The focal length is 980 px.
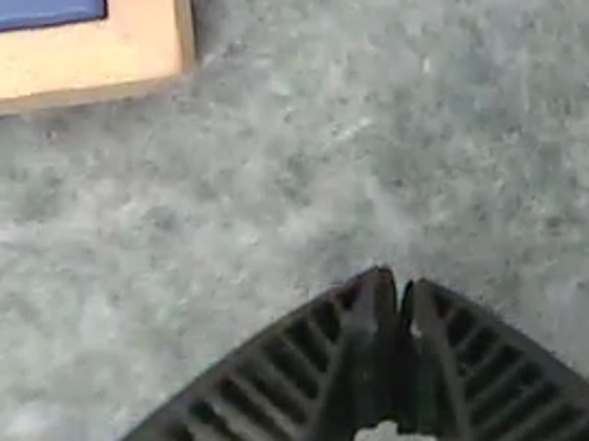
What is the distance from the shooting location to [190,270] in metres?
0.153

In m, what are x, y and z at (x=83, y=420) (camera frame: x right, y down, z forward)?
(-0.030, 0.029, 0.154)

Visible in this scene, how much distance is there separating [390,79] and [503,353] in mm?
53

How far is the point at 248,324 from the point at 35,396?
3.3 centimetres

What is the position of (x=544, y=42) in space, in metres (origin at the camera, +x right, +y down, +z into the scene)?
(0.038, -0.027, 0.147)

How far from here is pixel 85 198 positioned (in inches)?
6.14

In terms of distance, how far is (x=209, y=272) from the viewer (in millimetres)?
152

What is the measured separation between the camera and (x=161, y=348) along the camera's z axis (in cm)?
15.3

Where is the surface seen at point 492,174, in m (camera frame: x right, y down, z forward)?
(0.030, -0.007, 0.147)

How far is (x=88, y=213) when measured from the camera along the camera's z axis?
15.6 centimetres

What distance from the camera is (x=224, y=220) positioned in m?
0.153

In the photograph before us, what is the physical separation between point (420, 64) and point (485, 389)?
0.194 ft

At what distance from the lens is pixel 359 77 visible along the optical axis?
0.495 ft

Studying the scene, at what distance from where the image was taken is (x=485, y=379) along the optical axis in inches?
4.40

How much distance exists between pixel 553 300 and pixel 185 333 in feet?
0.179

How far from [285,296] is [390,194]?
0.85 inches

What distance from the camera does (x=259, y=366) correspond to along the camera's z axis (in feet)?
0.376

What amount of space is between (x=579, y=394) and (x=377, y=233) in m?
0.052
